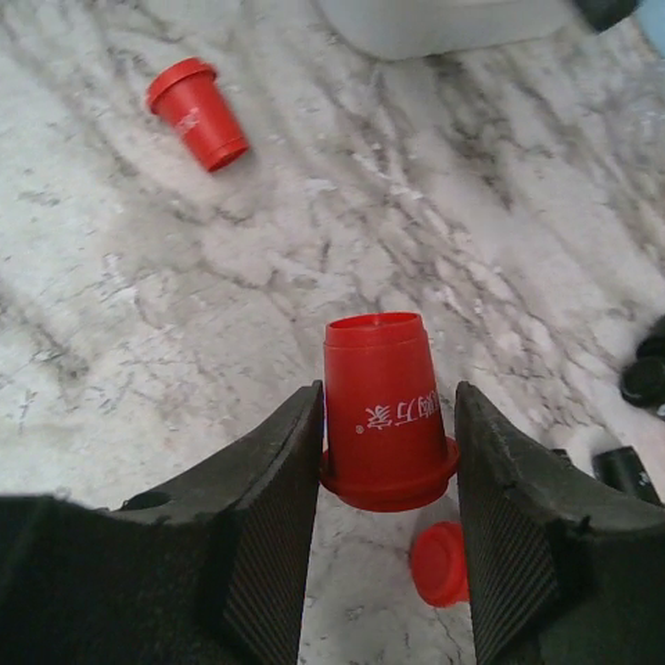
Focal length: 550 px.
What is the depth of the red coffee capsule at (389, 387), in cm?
13.5
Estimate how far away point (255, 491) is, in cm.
7.8
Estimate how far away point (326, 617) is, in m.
0.236
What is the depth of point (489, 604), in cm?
9.0
